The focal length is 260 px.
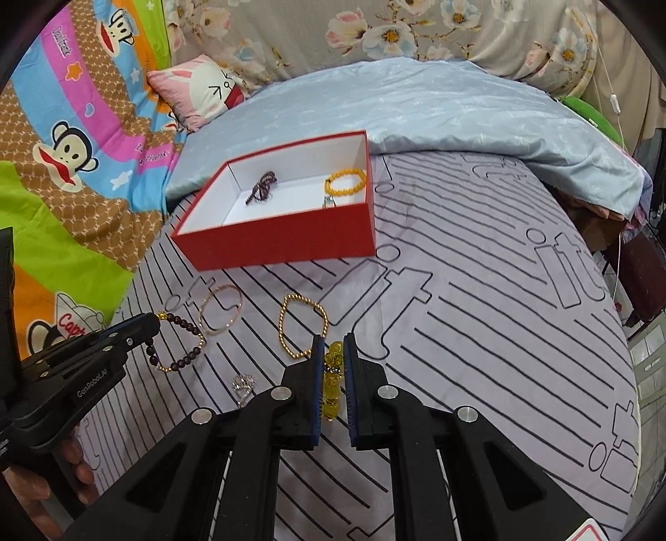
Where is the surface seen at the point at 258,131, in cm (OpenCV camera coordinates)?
(-17.1, -33.5, 49.6)

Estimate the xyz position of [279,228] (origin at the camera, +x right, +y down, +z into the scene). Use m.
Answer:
(-0.051, -0.048, 0.233)

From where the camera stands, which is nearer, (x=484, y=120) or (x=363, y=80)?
(x=484, y=120)

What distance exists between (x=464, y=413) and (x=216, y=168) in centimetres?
50.5

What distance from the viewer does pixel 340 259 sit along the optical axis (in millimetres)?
262

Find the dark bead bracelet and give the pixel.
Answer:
(183,345)

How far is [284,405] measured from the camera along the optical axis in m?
0.073

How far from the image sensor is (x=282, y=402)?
2.88 inches

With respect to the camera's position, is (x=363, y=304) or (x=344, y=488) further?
(x=363, y=304)

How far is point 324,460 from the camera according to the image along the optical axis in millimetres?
154

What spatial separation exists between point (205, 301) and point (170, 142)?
589 mm

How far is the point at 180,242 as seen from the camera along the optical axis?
0.852 ft

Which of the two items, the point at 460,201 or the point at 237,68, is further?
the point at 237,68

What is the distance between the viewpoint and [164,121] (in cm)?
60.9

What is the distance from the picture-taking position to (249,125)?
21.94 inches

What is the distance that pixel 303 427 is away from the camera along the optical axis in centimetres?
6.7

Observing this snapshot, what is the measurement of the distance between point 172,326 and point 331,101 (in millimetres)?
617

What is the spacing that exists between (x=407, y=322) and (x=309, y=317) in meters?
0.087
